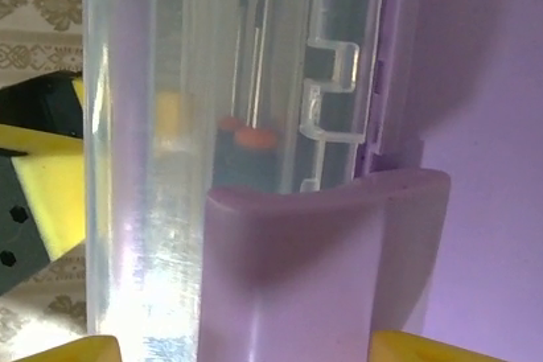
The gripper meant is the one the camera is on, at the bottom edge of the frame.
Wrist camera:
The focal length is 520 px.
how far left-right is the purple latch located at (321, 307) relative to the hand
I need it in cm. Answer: right: 1.3 cm
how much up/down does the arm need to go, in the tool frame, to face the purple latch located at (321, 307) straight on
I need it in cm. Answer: up: 1.2 cm
